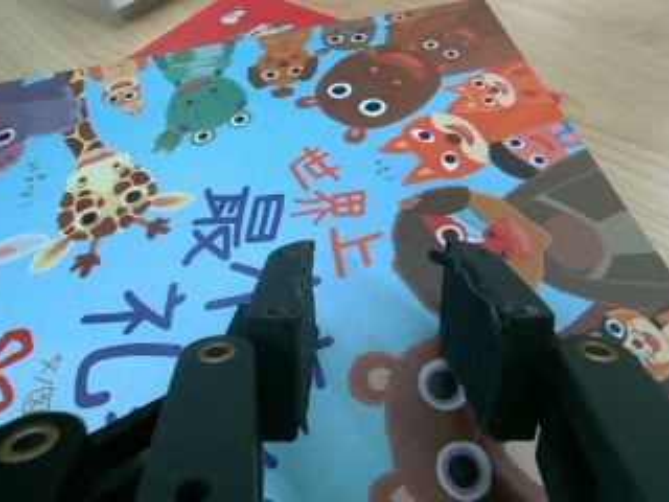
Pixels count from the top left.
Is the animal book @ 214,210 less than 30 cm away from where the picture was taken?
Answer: yes
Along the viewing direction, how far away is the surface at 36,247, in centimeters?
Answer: Depth: 13.9 cm.
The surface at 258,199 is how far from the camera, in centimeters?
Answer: Depth: 14.1 cm.
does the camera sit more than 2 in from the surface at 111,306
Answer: yes
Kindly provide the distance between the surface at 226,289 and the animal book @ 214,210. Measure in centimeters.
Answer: Roughly 2.9 cm in a straight line.
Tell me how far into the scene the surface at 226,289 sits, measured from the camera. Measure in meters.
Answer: It's roughly 0.124 m from the lens.
